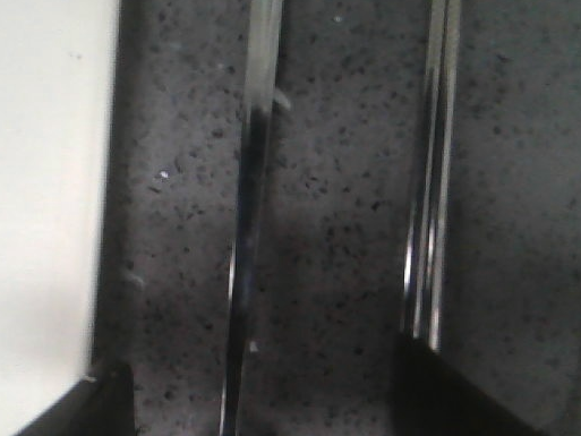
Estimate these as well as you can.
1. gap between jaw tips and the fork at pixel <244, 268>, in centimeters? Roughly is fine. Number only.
5
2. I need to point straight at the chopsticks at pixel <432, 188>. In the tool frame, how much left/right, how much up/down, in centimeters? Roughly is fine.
right: 5, up: 3
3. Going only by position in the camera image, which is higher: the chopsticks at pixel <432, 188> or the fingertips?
the chopsticks at pixel <432, 188>
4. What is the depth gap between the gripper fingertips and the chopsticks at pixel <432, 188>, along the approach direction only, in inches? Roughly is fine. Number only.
2
